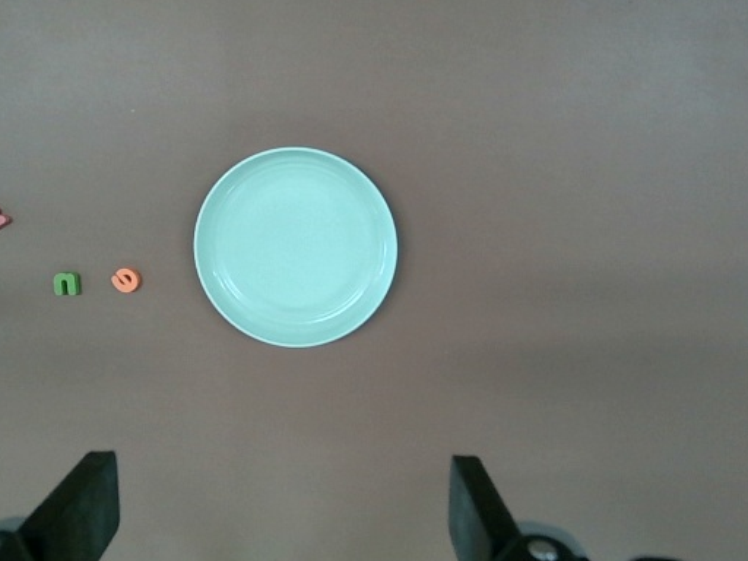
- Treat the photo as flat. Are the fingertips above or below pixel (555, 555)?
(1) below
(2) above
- 2
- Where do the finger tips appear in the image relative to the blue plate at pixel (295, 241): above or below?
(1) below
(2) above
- 1
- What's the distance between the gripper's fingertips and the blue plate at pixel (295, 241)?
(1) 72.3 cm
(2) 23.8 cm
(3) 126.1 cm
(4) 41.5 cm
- 4
